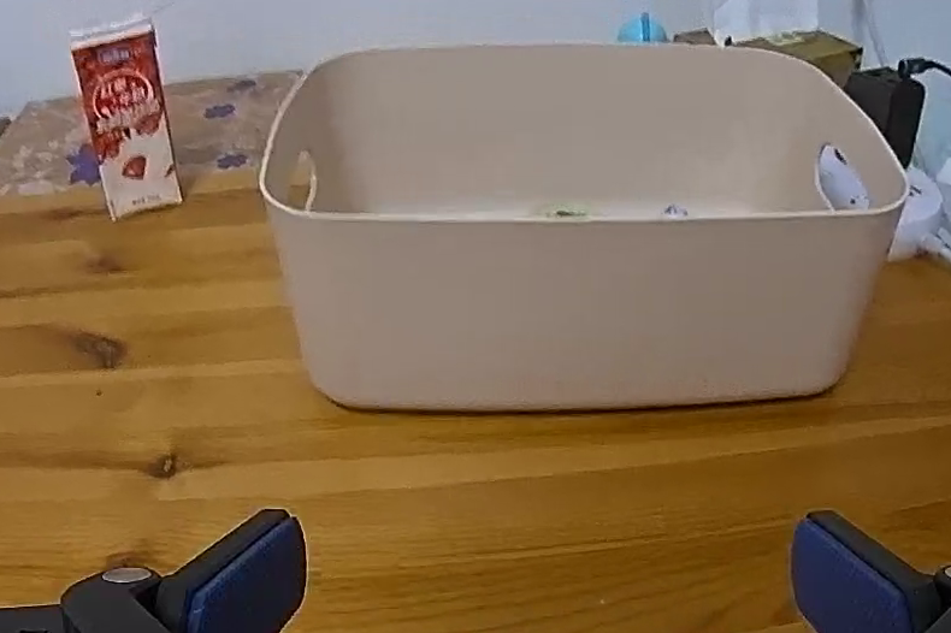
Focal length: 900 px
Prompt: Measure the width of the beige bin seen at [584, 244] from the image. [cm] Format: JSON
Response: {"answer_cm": 27.1}

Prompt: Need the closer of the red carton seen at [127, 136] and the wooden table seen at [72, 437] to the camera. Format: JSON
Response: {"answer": "wooden table"}

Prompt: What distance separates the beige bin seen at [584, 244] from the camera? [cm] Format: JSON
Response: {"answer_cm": 35.9}

